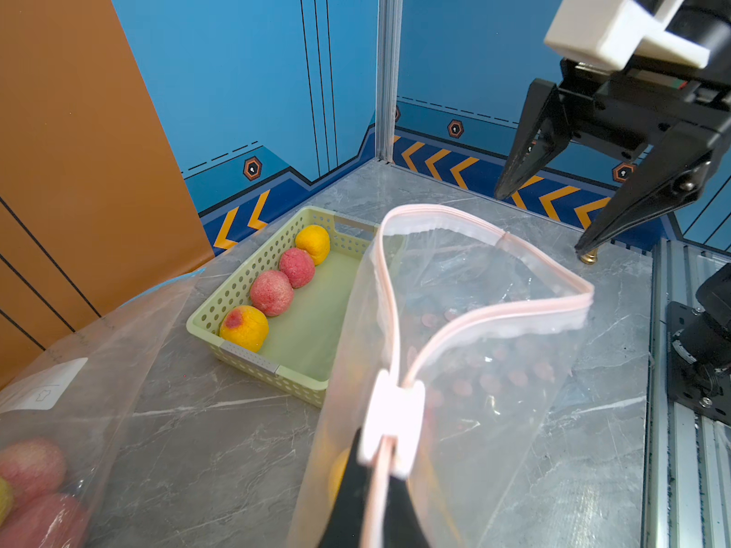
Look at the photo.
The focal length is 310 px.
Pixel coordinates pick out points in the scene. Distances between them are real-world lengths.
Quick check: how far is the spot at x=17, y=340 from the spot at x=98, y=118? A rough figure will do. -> About 306 mm, straight-line.
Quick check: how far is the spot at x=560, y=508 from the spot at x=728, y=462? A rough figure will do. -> About 226 mm, straight-line.
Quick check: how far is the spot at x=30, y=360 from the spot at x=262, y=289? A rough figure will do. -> About 341 mm, straight-line.
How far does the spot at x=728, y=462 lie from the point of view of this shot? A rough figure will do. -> Close to 358 mm.
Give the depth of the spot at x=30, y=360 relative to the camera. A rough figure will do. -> Depth: 460 mm.
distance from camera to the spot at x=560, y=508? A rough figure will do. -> The camera is 330 mm from the spot at x=560, y=508.
